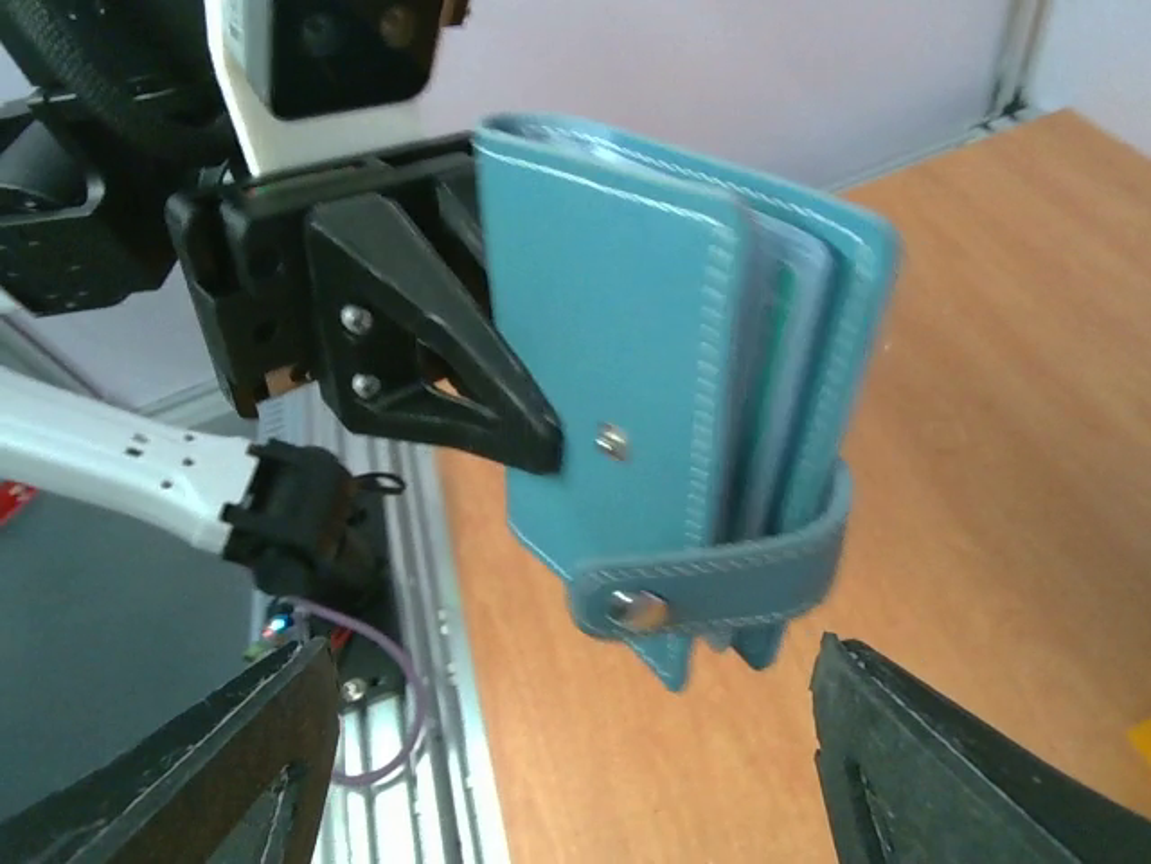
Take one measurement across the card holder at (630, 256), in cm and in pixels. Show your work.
Actual size ≈ 7.8 cm
Edges: (600, 636), (694, 155)
Size in the image = √((694 - 600)² + (636 - 155)²) = 490 px
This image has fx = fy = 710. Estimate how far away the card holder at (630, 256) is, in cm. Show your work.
Distance from the camera = focal length × actual size / size in the image = 710 × 7.8 / 490 = 11.3 cm
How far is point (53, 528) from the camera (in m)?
0.685
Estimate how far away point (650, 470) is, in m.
0.127
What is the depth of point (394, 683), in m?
0.498
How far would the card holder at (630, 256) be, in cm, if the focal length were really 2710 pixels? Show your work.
Distance from the camera = focal length × actual size / size in the image = 2710 × 7.8 / 490 = 43.1 cm
